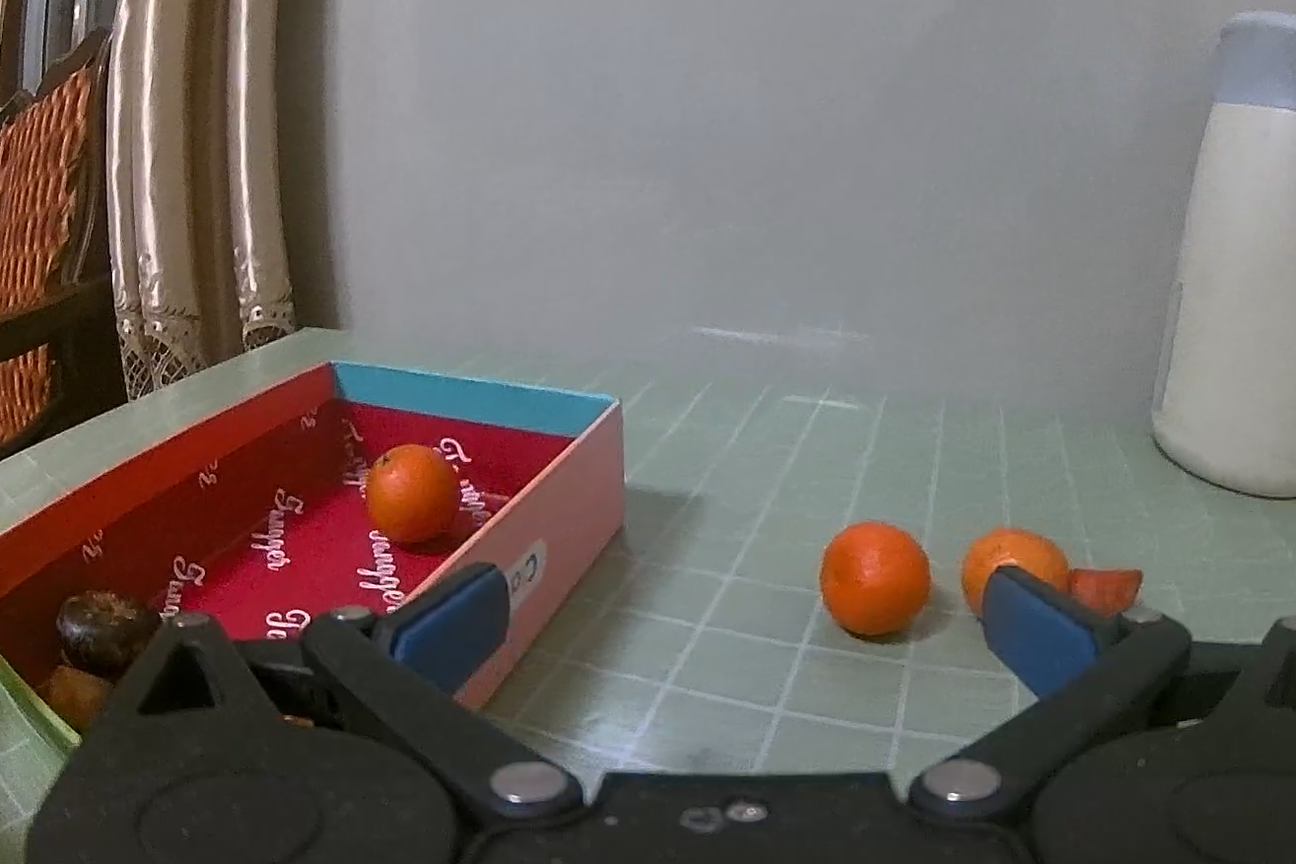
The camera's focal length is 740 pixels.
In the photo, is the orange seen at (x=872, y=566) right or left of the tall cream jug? left
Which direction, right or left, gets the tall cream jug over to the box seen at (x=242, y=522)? left
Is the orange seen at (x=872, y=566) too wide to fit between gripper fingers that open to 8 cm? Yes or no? no
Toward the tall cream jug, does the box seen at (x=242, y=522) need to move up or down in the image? up
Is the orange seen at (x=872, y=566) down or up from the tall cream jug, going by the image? down
